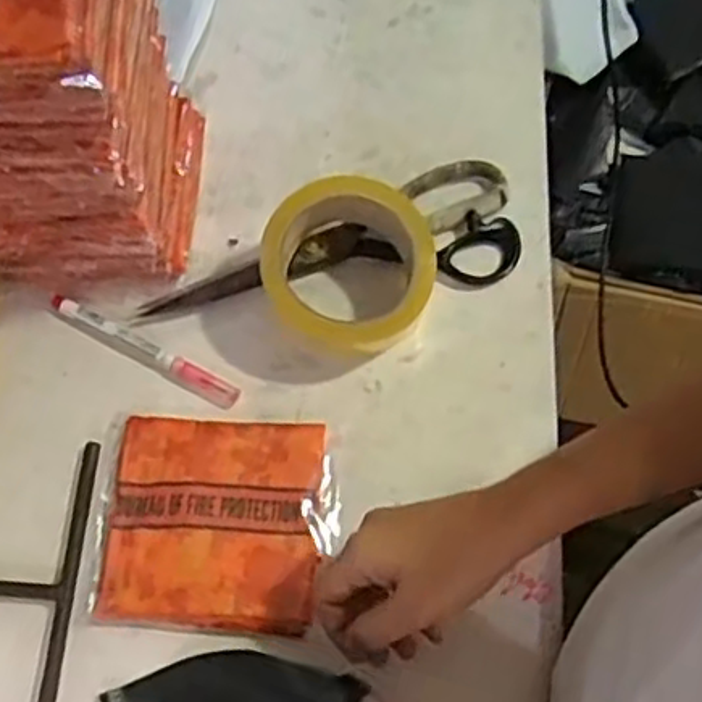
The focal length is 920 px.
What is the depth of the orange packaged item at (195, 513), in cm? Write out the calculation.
Edges: (101, 541), (327, 541)
True size ≈ 13.4 cm
Size in the image = 327 − 101 = 226 px
Depth = focal length × true size / size in the image = 920 × 13.4 / 226 = 54.5 cm
